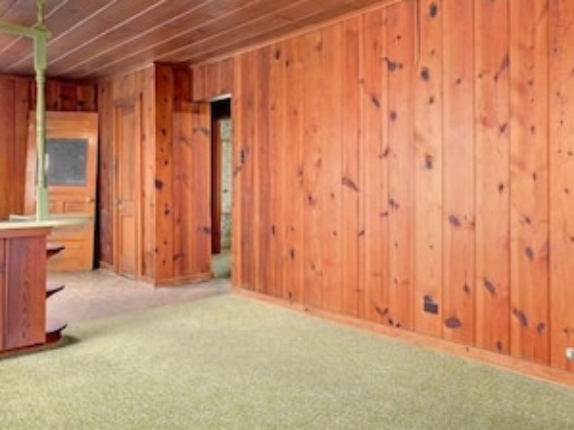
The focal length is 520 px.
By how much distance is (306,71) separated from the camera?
4.27 meters

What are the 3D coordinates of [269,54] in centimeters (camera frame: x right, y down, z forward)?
(-12, -145, 466)

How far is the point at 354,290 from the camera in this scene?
4.00 meters

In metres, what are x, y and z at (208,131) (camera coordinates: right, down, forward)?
(-0.83, -0.95, 5.98)

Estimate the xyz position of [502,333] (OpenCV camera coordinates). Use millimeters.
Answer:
(1274, 686, 2982)

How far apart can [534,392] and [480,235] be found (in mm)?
910

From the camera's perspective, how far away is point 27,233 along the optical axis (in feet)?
11.8

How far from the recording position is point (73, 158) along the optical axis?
22.8 feet

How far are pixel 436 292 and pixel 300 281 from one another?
4.67ft

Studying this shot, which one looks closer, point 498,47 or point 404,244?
point 498,47

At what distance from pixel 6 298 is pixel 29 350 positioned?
0.36m

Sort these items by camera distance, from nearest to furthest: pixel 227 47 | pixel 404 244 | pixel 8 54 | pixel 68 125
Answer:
1. pixel 404 244
2. pixel 227 47
3. pixel 8 54
4. pixel 68 125

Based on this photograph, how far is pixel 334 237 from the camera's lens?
4.15 meters

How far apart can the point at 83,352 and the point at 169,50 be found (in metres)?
2.95

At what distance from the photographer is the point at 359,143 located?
12.6ft

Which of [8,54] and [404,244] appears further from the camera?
[8,54]

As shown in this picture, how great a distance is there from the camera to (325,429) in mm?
2377

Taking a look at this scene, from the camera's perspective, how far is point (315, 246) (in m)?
4.34

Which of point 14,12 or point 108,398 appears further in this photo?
point 14,12

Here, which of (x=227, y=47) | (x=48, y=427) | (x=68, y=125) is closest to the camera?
(x=48, y=427)

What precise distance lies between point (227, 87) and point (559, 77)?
3445 mm

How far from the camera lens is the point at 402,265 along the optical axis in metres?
3.60

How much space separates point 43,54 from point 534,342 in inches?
141
